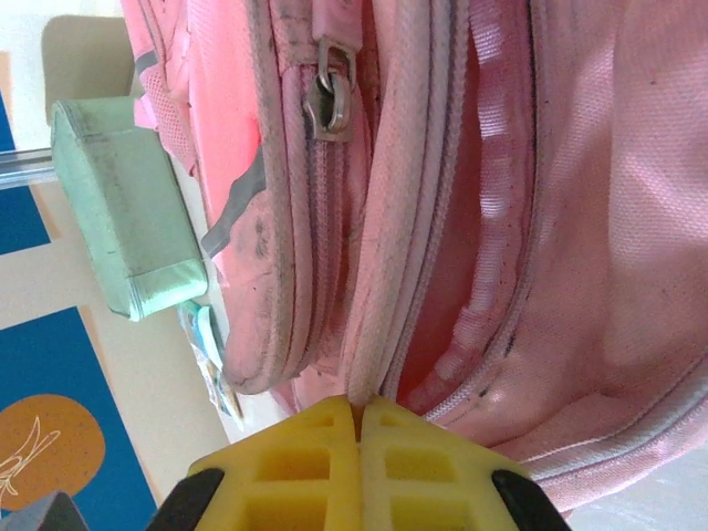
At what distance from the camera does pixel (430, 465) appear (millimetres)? About 72 mm from the camera.
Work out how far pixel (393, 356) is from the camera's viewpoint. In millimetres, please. Looks like 92 mm.
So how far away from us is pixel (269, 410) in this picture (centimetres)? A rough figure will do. 50 cm from the camera.
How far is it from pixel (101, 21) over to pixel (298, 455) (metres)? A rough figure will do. Looks like 0.56 m.
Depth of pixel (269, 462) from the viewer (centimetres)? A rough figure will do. It's about 7 cm away.
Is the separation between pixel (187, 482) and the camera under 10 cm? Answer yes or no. yes
